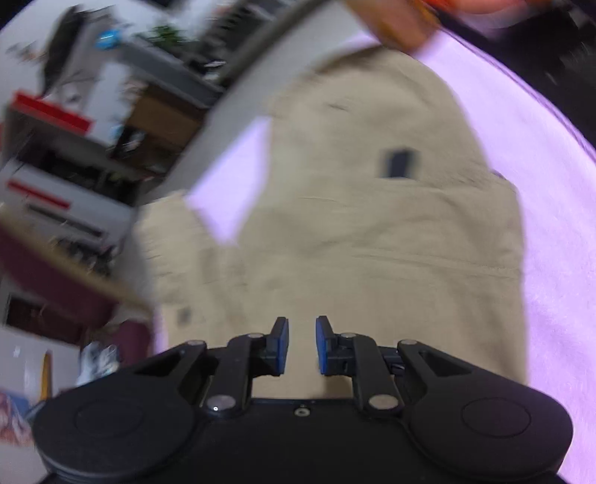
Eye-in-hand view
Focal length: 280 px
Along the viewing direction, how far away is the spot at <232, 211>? 17 inches
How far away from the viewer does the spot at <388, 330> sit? 8 inches
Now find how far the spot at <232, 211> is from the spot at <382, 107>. 11 inches
